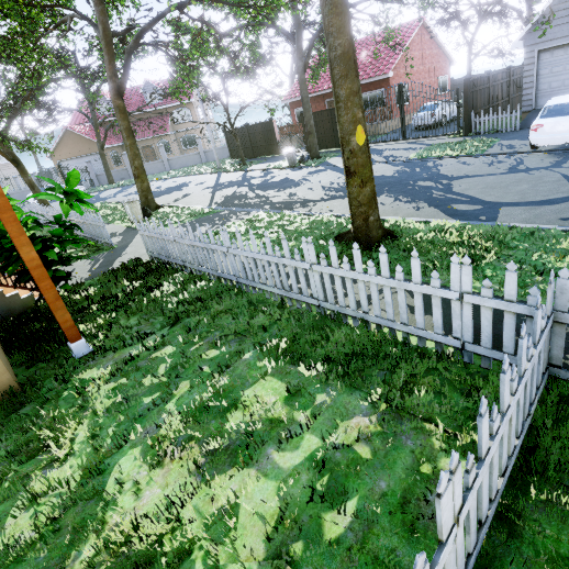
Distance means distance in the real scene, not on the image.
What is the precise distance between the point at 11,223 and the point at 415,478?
17.5 ft

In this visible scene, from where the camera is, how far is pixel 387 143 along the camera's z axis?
19.7m

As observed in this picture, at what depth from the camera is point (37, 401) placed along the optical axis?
14.8 feet

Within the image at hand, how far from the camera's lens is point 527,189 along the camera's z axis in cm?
824

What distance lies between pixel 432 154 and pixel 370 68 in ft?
43.5

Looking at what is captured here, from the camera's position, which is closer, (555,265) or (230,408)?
(230,408)

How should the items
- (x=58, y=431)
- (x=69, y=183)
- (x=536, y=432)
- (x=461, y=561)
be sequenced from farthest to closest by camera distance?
(x=69, y=183), (x=58, y=431), (x=536, y=432), (x=461, y=561)

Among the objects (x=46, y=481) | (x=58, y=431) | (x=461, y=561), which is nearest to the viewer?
(x=461, y=561)

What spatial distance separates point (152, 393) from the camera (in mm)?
4303

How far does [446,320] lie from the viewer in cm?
439

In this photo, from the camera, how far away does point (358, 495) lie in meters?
2.68

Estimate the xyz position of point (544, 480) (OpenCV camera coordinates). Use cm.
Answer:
(177, 133, 241)

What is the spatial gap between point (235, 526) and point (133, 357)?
2.95 m

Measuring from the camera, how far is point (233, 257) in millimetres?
6223

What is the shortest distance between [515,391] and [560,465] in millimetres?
875

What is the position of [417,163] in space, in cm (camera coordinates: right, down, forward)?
(545, -497, 1375)

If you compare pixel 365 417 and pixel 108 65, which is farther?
pixel 108 65

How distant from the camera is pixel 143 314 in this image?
20.8 ft

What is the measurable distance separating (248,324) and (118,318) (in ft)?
8.99

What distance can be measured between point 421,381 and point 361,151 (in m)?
4.40

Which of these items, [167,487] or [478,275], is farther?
[478,275]

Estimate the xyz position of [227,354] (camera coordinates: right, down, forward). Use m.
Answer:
(-0.72, 0.88, 4.65)

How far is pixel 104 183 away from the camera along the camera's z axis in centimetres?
3542
